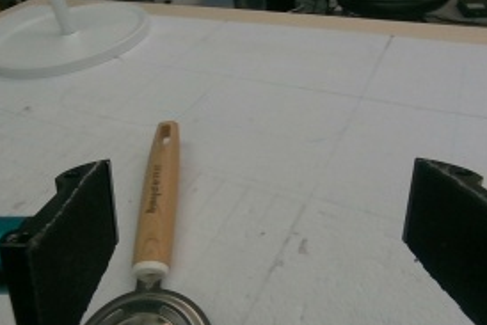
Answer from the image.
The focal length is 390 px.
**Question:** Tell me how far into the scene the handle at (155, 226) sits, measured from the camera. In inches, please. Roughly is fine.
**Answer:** 9 in

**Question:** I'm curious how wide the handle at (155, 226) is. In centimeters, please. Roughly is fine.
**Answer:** 2 cm

